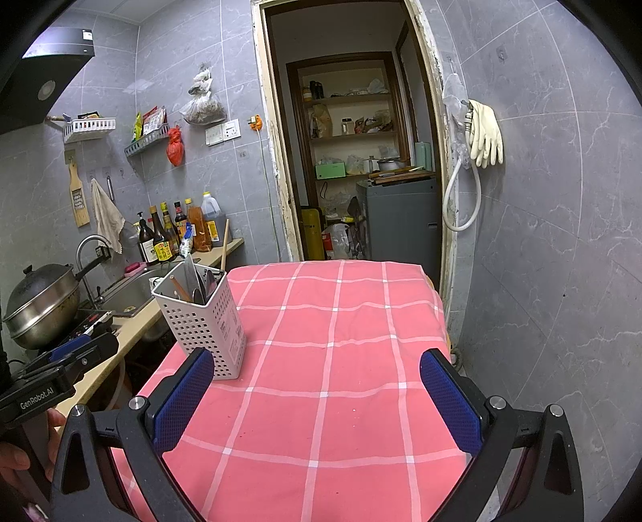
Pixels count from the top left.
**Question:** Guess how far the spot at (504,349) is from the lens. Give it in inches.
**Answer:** 26.8 inches, roughly.

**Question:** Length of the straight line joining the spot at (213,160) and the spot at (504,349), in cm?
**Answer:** My estimate is 139.8 centimetres.

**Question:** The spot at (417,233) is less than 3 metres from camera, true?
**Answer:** Yes.

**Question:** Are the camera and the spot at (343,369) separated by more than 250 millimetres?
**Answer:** Yes.

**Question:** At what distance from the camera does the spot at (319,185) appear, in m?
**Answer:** Around 2.112 metres.

